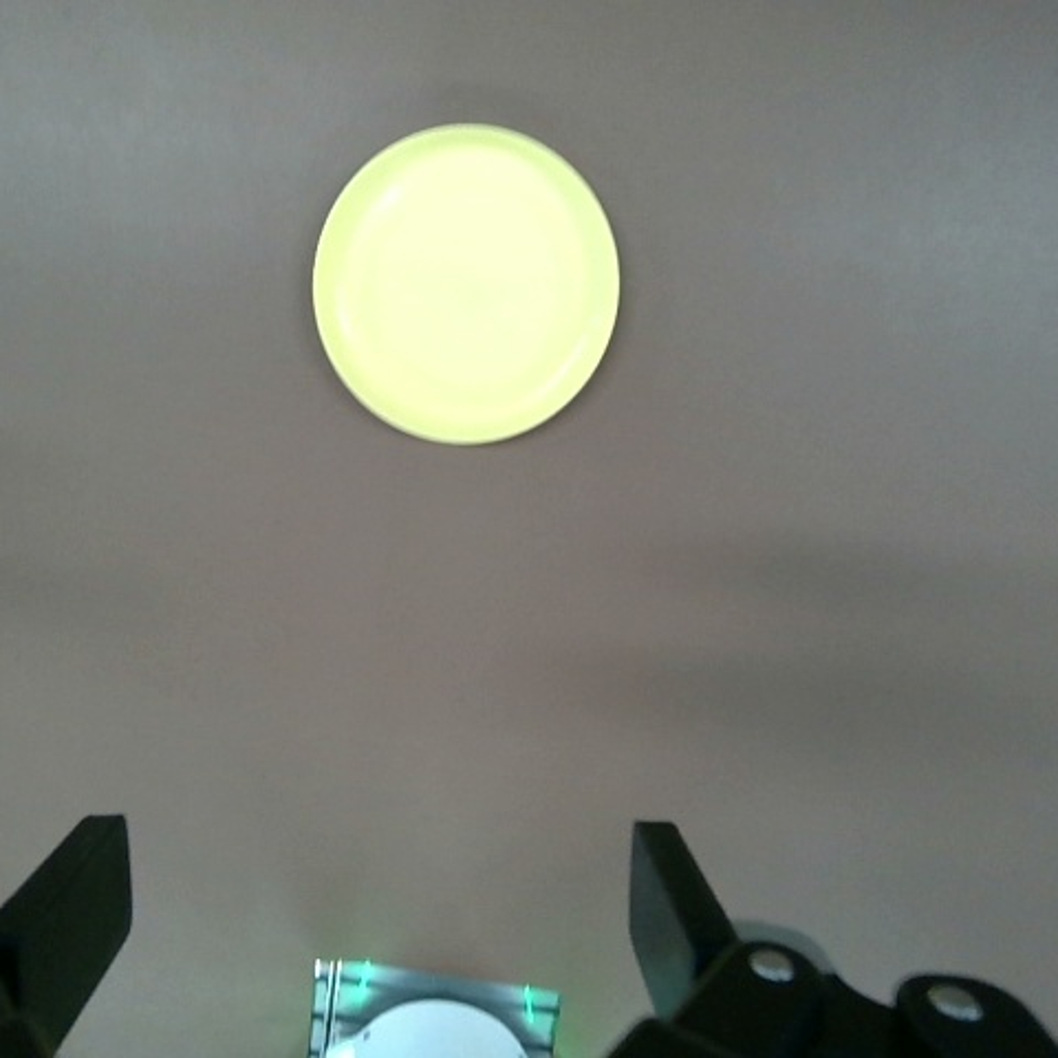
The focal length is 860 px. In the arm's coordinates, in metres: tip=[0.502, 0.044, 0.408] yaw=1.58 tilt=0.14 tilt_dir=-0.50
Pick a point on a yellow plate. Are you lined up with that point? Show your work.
Yellow plate: at (468, 252)
Going straight down, the gripper lands at: (465, 477)
Error right in the picture ≈ 0.003 m
Error up in the picture ≈ 0.140 m
Picture right, in the arm's axes = (cos(yaw), sin(yaw)) = (cos(1.58), sin(1.58)) = (-0.009, 1.000)
Picture up, in the arm's axes = (-sin(yaw), cos(yaw)) = (-1.000, -0.009)
Move = error right × picture right + error up × picture up = 0.003 × (-0.009, 1.000) + 0.140 × (-1.000, -0.009) = (-0.140, 0.002) m
New position = tip + move = (0.502, 0.044) + (-0.140, 0.002) = (0.362, 0.046) m
Length of the move = √((-0.140)² + 0.002²) = 0.140 m
Lined up (within 0.02 m)? 0.140 ≥ 0.02, so no
